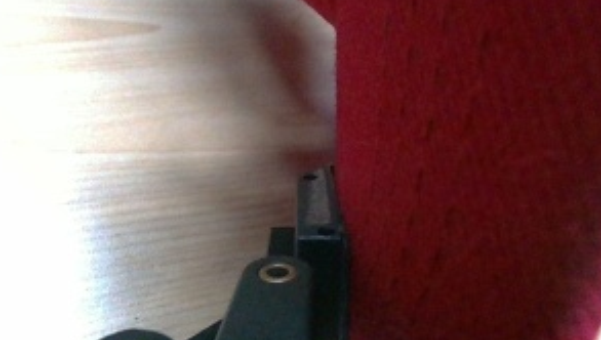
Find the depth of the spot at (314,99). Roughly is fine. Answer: 19 centimeters
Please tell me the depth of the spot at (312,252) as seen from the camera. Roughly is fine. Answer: 9 centimeters
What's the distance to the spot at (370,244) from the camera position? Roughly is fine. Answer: 8 centimeters
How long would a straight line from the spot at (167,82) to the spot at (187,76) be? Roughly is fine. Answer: 1 centimeter
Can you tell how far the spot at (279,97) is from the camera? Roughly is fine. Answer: 19 centimeters
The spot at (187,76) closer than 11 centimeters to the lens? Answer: no
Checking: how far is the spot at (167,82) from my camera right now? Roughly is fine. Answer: 17 centimeters
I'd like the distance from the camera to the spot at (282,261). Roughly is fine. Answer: 8 centimeters
